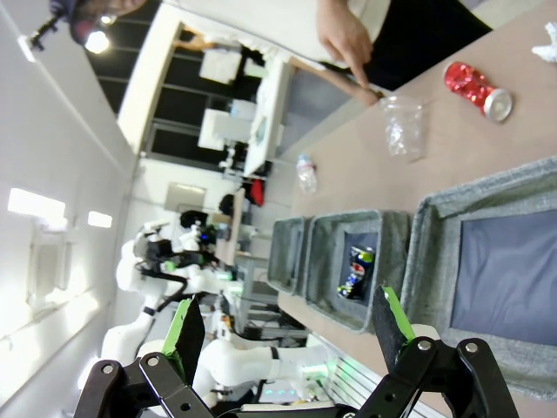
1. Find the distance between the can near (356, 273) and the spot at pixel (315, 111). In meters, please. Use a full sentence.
The estimated distance from the spot at pixel (315, 111) to the can near (356, 273) is 3.47m.
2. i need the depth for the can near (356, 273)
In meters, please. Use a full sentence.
The can near (356, 273) sits 0.62m from the camera.
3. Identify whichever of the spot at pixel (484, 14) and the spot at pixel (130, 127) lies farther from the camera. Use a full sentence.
Given the spot at pixel (484, 14) and the spot at pixel (130, 127), the farther one from the lens is the spot at pixel (130, 127).
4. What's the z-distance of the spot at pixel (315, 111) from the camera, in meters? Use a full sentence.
Looking through the camera, the spot at pixel (315, 111) is about 3.77m away.
